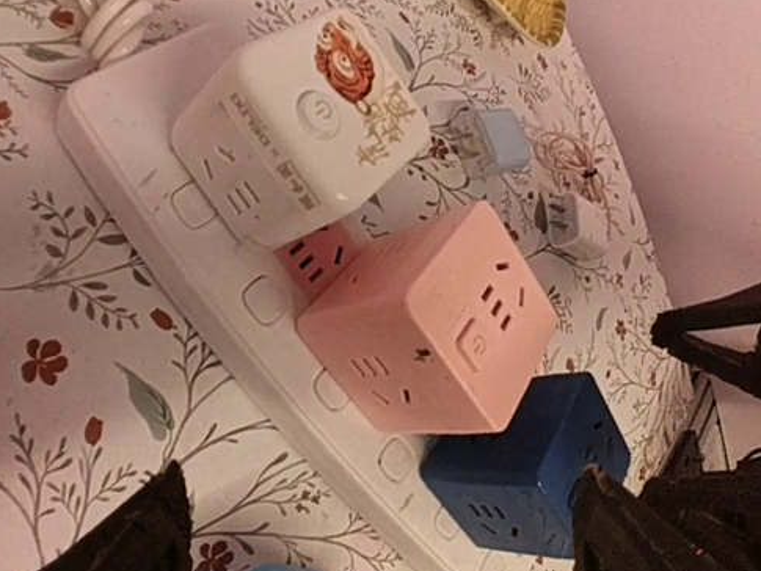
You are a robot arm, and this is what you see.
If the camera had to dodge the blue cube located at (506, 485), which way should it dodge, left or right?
left
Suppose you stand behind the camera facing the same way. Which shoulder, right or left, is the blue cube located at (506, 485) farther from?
left
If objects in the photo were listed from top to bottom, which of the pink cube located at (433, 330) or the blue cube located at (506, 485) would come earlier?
the pink cube
